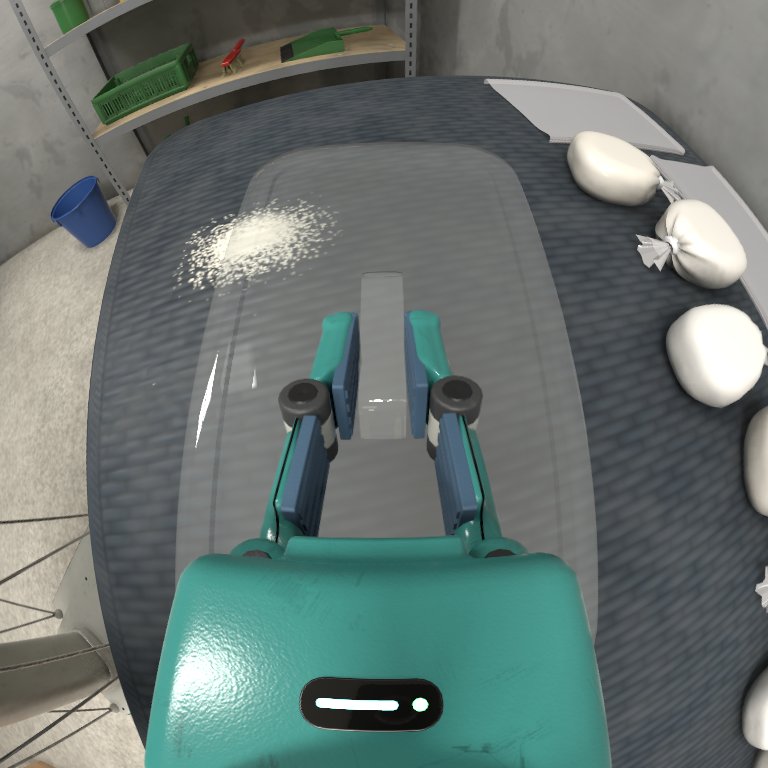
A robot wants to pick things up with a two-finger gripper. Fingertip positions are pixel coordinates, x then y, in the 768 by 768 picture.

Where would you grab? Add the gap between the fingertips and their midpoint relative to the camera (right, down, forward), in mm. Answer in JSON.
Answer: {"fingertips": [[659, 216], [716, 294]], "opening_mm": 90, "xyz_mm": [271, -117, 237]}

